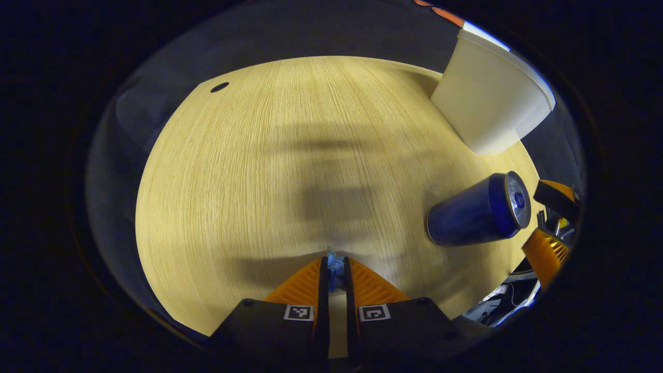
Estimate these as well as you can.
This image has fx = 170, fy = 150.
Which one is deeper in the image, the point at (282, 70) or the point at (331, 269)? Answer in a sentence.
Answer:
The point at (282, 70) is the more distant one.
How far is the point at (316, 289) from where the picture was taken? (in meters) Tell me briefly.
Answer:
Depth: 0.082 metres.
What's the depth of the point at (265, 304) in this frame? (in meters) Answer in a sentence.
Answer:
Its depth is about 0.061 metres.
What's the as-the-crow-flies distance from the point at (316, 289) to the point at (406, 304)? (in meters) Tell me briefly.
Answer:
0.052 metres or so.
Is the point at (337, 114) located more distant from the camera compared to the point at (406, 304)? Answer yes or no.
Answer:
yes
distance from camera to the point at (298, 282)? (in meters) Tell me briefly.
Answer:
Around 0.092 metres.
